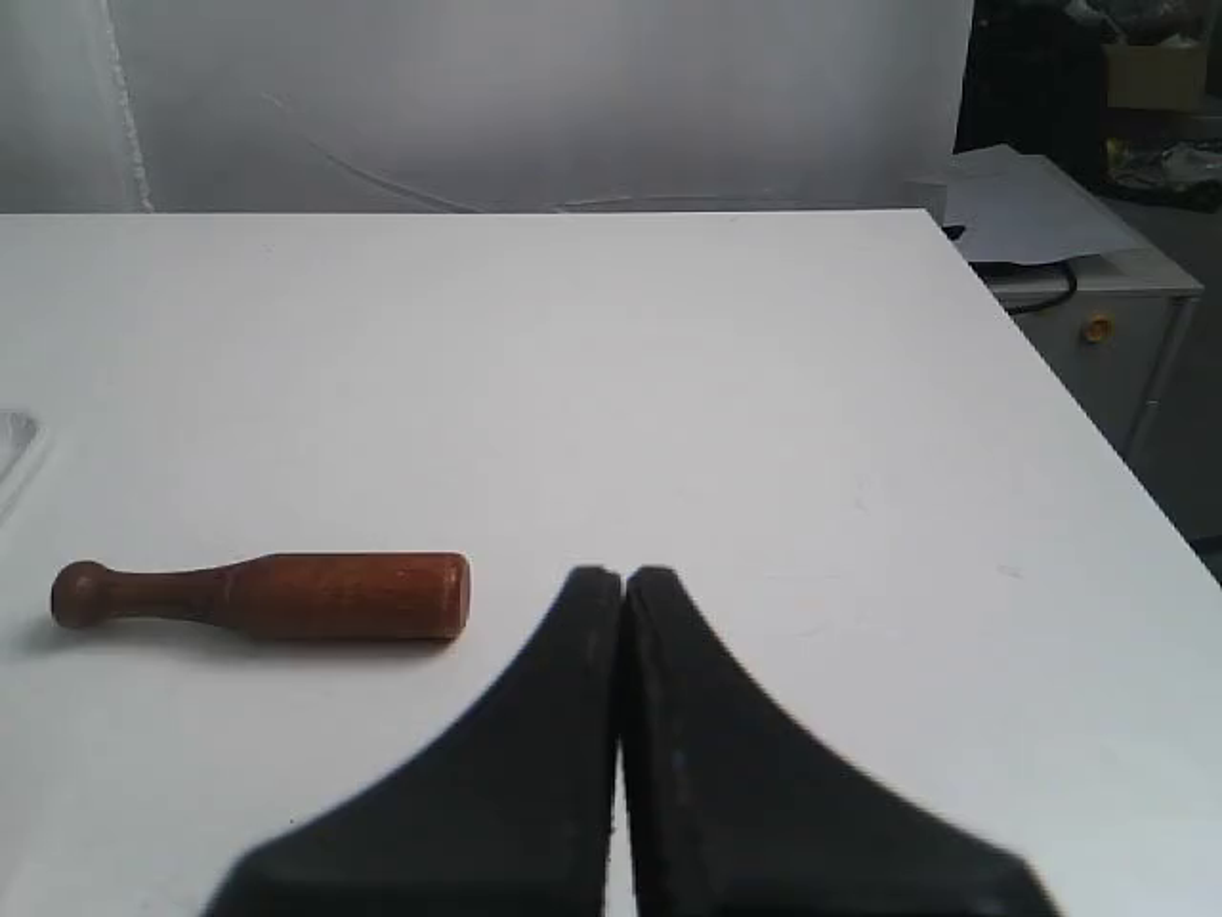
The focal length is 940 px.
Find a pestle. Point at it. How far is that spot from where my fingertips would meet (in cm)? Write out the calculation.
Where the fingertips would meet: at (621, 686), depth ~ 12.0 cm
Pestle: at (264, 598), depth ~ 33.6 cm
Ahead = object depth - fingertip depth = 33.6 - 12.0 = 21.6 cm
Right of the fingertips ~ -12.4 cm
Down from the fingertips ~ 2.9 cm
Straight-line distance = sqrt(ahead**2 + right**2 + down**2) = sqrt(21.6**2 + (-12.4)**2 + 2.9**2) = 25.1 cm
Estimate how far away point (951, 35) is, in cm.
73.3
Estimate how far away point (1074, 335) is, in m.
1.014
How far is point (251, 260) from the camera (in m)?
0.625
